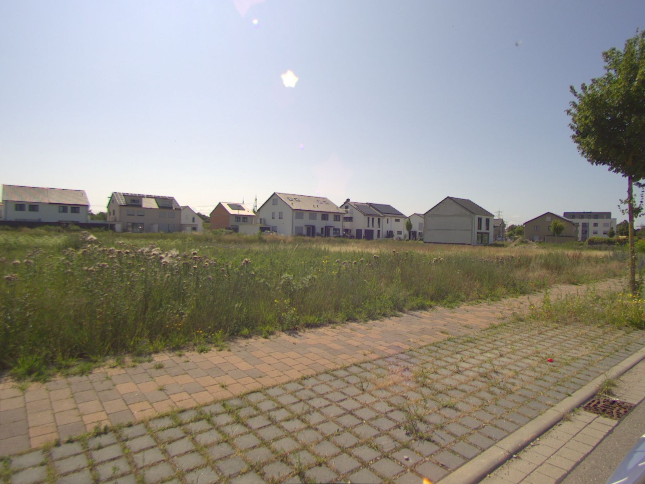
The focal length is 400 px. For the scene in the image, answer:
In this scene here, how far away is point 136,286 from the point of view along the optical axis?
5.36 m

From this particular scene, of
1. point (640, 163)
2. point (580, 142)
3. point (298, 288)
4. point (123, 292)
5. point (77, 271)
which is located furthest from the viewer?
point (580, 142)

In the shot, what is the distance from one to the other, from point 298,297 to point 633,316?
5.87 meters

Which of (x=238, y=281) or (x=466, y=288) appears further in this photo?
(x=466, y=288)

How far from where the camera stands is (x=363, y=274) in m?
8.37

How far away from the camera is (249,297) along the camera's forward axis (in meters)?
5.88

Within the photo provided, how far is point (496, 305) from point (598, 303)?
7.93 feet

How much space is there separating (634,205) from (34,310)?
1060cm

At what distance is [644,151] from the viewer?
8109 mm

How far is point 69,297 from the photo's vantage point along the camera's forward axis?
4546 mm

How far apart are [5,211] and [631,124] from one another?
9872cm

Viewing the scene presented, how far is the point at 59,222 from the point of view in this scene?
7607 centimetres

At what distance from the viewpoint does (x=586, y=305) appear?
7.35 metres

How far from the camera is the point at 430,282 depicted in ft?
27.9

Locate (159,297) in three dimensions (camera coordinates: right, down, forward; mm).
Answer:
(-2134, 698, 5326)

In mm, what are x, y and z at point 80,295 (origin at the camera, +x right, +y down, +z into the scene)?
(-2817, 601, 4747)

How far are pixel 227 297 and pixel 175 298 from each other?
71 centimetres

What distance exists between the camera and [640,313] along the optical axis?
6.83m

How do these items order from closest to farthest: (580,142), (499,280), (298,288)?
(298,288) → (580,142) → (499,280)

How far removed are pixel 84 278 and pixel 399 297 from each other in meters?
5.16

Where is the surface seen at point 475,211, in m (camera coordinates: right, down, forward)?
(30.25, -5.86, 77.80)

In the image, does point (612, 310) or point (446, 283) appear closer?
point (612, 310)

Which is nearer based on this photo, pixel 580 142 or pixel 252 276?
pixel 252 276
